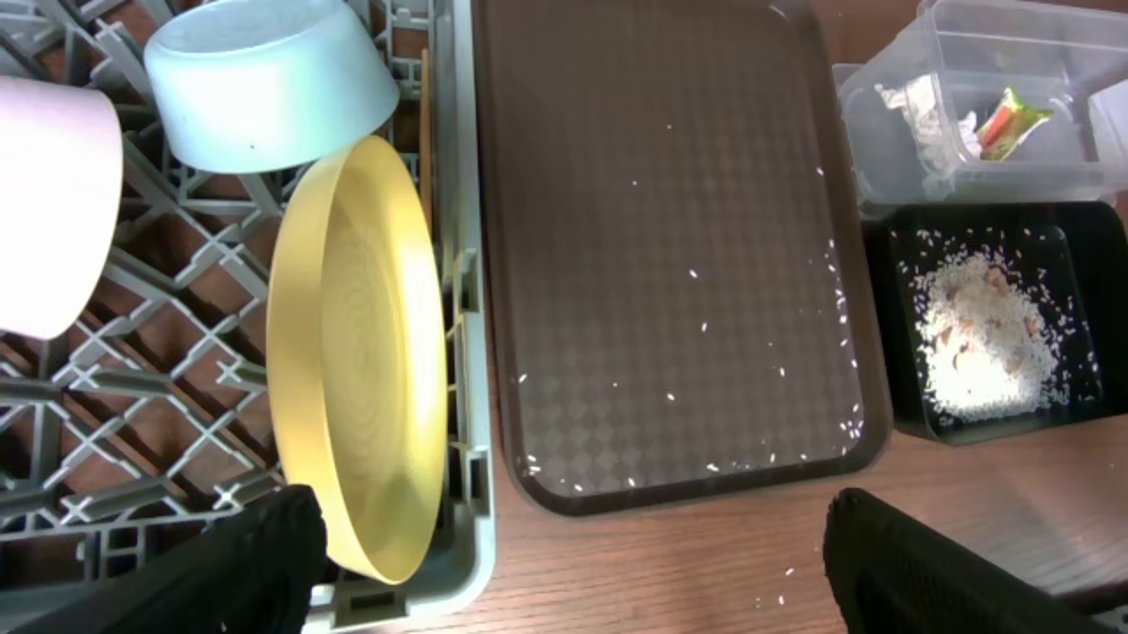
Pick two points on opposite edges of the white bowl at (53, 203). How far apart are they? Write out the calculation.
True size ≈ 10.7 cm
Edge pixels: (61, 85), (61, 335)
Size in the image = 335 − 85 = 250 px
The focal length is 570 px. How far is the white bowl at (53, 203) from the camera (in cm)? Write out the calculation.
Distance from the camera = focal length × true size / size in the image = 570 × 10.7 / 250 = 24.4 cm
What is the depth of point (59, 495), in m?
0.293
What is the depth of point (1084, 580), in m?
0.478
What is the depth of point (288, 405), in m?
0.164
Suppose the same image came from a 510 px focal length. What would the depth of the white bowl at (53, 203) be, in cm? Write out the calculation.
Distance from the camera = focal length × true size / size in the image = 510 × 10.7 / 250 = 21.8 cm
